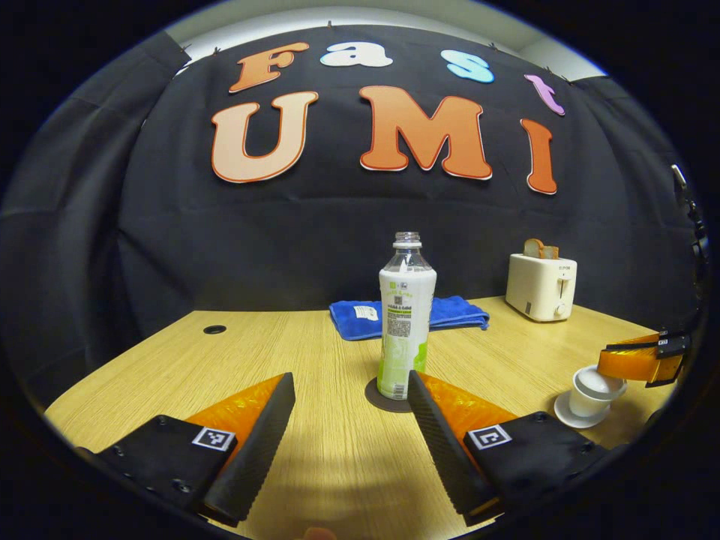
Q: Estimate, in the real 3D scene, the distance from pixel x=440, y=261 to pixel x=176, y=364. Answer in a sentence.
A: From pixel x=440, y=261 to pixel x=176, y=364 it is 22.9 in.
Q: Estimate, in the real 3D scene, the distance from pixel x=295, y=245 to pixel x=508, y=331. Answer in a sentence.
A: From pixel x=295, y=245 to pixel x=508, y=331 it is 19.2 in.
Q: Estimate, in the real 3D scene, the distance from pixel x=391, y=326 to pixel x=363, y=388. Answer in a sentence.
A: From pixel x=391, y=326 to pixel x=363, y=388 it is 3.9 in.
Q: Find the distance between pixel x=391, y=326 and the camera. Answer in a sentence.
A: The photo places pixel x=391, y=326 at a depth of 8.8 in.
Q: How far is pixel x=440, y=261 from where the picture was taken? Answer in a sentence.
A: The camera depth at pixel x=440, y=261 is 21.3 in.
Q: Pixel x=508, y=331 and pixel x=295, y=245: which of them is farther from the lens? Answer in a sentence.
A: Comparing pixel x=508, y=331 with pixel x=295, y=245, the object at greater depth is pixel x=295, y=245.
